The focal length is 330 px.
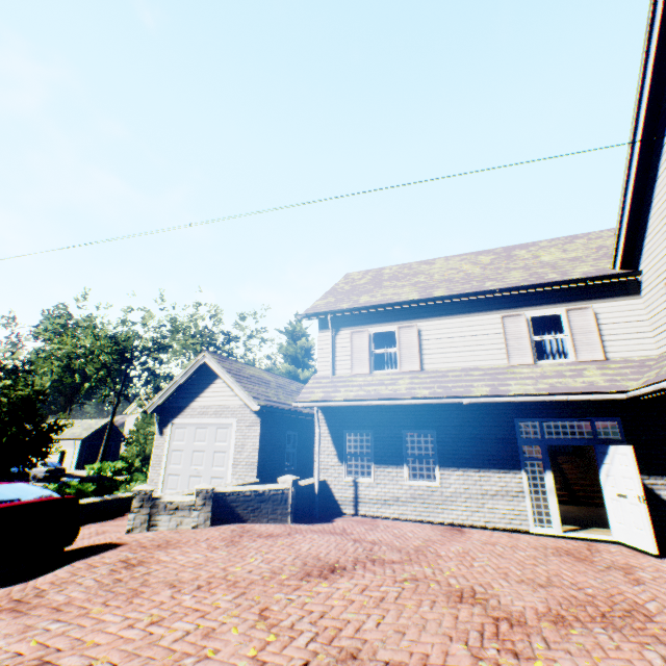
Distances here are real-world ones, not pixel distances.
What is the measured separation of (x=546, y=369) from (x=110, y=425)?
38.0 m

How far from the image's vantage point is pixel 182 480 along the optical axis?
13.3 meters

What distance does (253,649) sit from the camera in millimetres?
3363

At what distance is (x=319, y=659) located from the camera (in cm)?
324

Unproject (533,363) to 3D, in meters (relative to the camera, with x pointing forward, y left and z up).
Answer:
(9.86, -5.93, -0.91)

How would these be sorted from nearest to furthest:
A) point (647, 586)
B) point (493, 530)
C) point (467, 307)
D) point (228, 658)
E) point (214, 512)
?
point (228, 658) < point (647, 586) < point (214, 512) < point (493, 530) < point (467, 307)

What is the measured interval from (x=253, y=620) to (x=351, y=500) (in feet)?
23.9

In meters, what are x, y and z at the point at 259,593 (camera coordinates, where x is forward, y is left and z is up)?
(4.57, 1.01, -3.58)

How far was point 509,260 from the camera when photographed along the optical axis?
44.9ft

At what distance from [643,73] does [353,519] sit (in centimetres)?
1332

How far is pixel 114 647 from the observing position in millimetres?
3398

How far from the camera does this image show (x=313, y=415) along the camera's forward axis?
16219 millimetres

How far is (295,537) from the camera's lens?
738 cm

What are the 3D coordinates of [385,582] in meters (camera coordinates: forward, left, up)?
(5.18, -0.82, -3.88)

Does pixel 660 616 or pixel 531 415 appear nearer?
pixel 660 616

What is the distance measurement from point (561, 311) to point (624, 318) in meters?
1.53

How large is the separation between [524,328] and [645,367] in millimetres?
2914

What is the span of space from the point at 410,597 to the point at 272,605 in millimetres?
1935

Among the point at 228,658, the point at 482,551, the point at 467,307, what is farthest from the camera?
the point at 467,307

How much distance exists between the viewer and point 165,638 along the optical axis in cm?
356

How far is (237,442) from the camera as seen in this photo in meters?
12.8

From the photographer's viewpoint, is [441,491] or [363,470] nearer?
[441,491]

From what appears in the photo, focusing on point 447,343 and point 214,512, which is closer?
point 214,512
